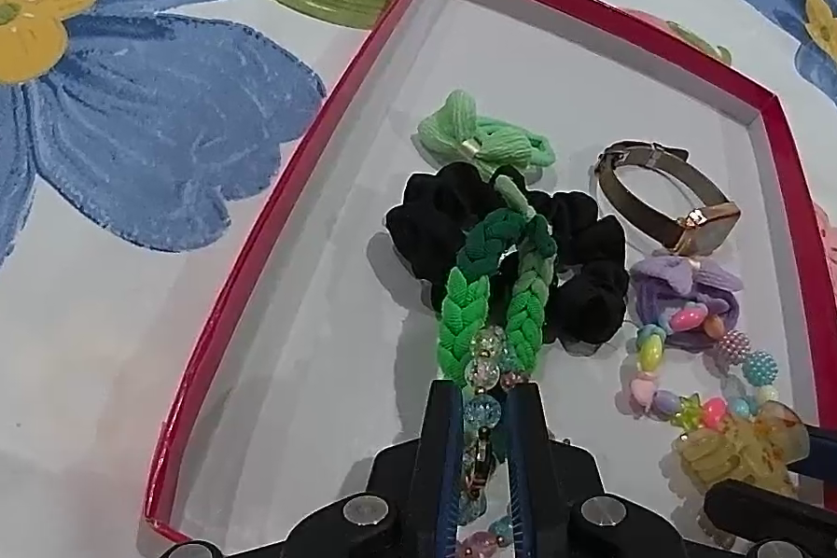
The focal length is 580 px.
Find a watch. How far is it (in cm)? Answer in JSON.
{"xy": [705, 227], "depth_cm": 21.9}
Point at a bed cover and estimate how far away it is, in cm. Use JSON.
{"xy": [6, 227], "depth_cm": 12.6}
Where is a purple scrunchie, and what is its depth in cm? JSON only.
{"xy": [663, 282], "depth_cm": 20.4}
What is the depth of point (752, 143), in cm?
30.6
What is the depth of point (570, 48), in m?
0.289
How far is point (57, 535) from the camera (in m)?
0.097
